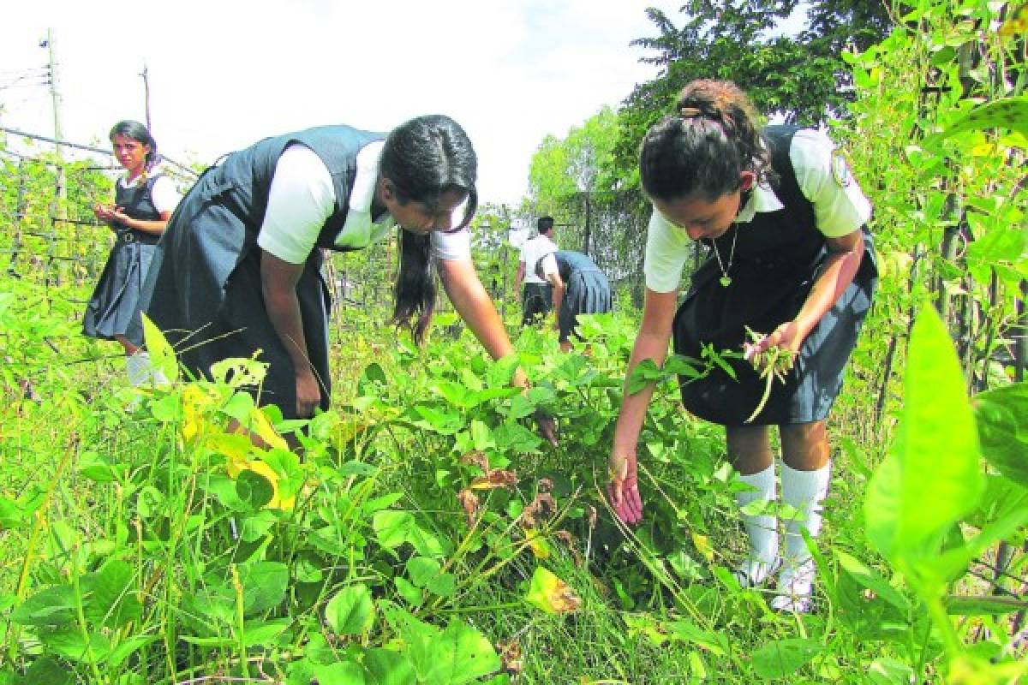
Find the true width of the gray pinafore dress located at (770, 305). 0.45 meters or so.
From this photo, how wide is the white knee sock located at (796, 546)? It measures about 0.08 meters.
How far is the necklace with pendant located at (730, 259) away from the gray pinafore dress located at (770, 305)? Somewhere around 0.16 meters.
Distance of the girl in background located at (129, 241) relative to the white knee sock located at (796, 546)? It's about 3.26 meters.
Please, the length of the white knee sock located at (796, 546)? That's around 0.36 meters.
